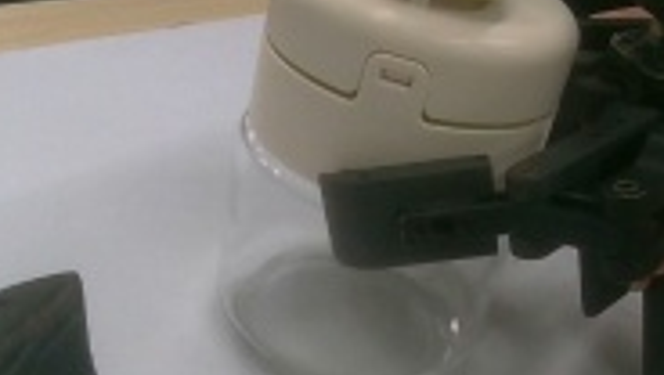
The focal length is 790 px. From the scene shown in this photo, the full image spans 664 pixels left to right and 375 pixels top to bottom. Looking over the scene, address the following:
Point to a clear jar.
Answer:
(344,290)

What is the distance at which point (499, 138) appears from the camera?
7.17 inches

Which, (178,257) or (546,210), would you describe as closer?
(546,210)

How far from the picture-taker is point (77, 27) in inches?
18.92

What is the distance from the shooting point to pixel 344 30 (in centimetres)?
17.6

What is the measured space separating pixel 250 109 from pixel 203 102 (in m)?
0.18

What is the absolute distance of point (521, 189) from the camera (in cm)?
16.6

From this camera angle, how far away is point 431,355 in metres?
0.22

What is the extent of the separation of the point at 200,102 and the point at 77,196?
0.10 m

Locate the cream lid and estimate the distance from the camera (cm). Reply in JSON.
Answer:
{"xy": [409, 27], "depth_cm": 17.2}

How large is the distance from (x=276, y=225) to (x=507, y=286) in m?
0.12

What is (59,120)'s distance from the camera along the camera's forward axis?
1.102 ft

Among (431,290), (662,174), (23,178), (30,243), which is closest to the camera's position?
(662,174)

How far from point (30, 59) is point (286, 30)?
0.23 meters

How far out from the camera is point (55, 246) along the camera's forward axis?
263 mm

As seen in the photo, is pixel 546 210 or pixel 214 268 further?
pixel 214 268

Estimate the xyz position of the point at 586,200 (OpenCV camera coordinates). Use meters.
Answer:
(0.054, 0.003, 0.166)

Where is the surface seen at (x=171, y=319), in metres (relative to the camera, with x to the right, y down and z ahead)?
(-0.050, 0.042, 0.244)

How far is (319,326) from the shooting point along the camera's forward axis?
21.5 centimetres
